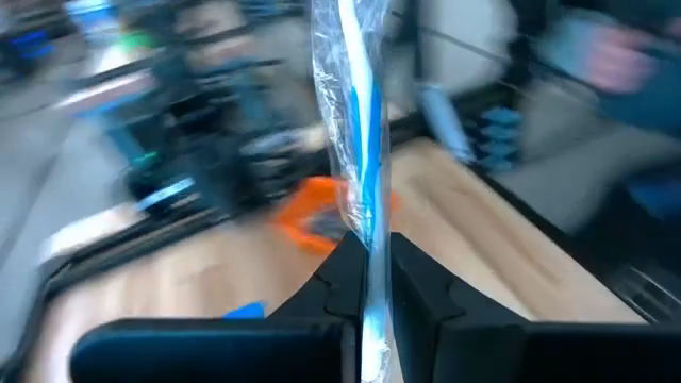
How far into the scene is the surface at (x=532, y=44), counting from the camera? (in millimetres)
It's roughly 654 mm from the lens.
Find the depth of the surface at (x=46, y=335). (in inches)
20.1 in or so.
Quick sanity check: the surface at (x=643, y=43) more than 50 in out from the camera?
no
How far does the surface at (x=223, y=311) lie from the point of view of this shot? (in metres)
Approximately 0.479 m.
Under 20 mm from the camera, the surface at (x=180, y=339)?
no
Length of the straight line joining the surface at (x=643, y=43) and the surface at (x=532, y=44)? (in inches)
roughly 7.5 in
